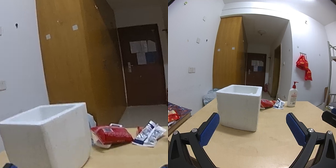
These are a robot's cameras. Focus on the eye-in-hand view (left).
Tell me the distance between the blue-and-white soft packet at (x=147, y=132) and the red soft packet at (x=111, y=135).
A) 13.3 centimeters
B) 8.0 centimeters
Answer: A) 13.3 centimeters
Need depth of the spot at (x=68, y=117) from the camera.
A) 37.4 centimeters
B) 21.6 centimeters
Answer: A) 37.4 centimeters
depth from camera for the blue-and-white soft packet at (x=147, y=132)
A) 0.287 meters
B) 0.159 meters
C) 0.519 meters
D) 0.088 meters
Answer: C) 0.519 meters
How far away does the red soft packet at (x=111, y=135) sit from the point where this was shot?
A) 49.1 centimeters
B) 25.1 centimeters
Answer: A) 49.1 centimeters
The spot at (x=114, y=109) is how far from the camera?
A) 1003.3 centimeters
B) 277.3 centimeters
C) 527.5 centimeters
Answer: B) 277.3 centimeters
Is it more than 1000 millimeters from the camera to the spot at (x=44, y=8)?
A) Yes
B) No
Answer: A) Yes
